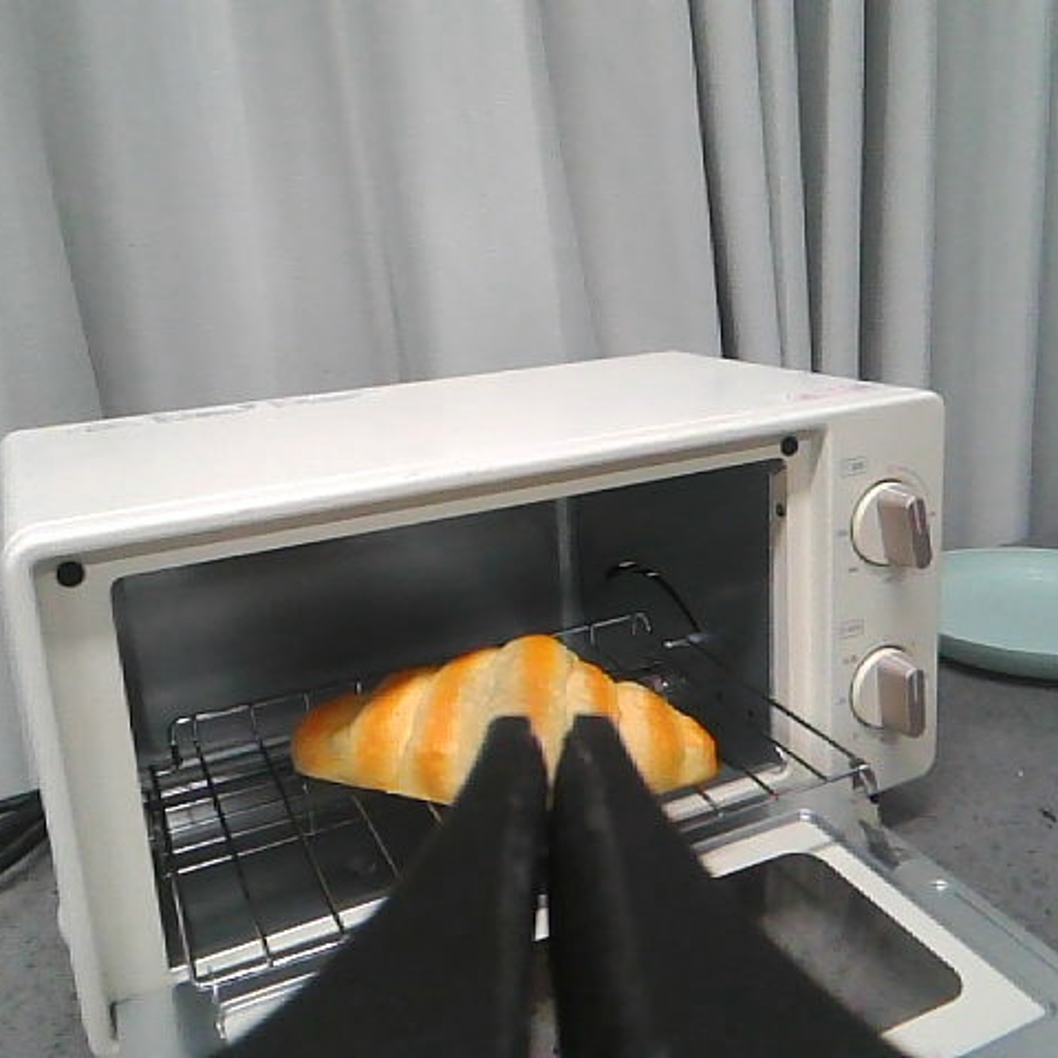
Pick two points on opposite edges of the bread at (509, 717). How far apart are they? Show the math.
Physical size: about 15.6 cm
Edge pixels: (299, 728), (673, 709)
Apparent size = sqrt((673 - 299)^2 + (728 - 709)^2) = 374 px
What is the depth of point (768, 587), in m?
0.468
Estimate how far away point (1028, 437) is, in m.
0.898
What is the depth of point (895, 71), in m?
0.776
